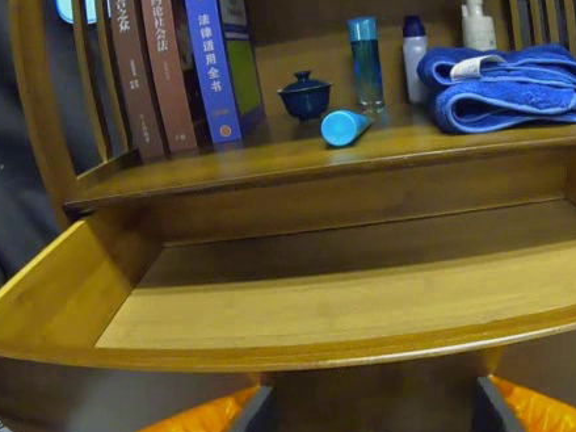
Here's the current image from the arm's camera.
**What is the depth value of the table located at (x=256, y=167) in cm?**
Around 36.5 cm.

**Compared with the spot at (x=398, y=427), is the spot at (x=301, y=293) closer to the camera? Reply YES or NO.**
NO.

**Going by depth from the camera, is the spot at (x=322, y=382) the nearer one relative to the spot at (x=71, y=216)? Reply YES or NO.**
YES.

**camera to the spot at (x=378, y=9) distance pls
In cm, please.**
Around 56.7 cm.

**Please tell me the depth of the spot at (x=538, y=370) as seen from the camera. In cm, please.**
Around 12.4 cm.

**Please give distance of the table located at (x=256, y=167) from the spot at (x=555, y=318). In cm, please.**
Around 28.4 cm.

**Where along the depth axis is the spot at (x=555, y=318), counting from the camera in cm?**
Around 12.2 cm.

